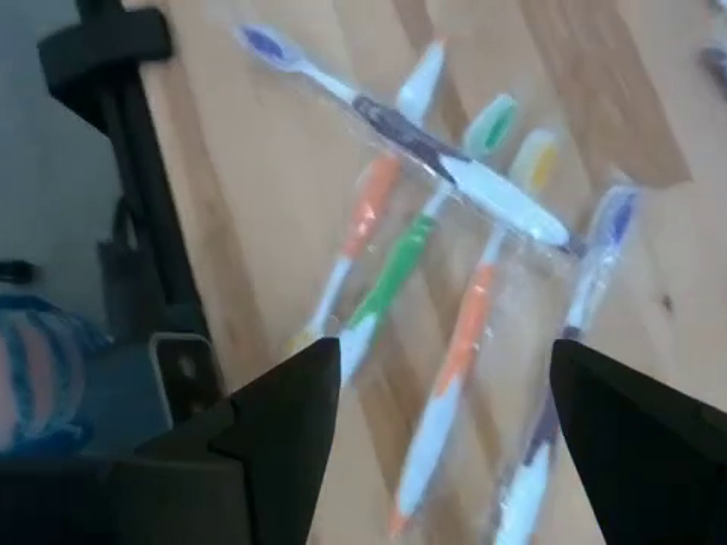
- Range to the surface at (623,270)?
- Approximately 21.2 cm.
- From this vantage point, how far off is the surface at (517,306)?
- Somewhere near 21.3 cm.
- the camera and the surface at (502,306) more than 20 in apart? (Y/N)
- N
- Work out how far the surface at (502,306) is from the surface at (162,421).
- ~14.0 cm
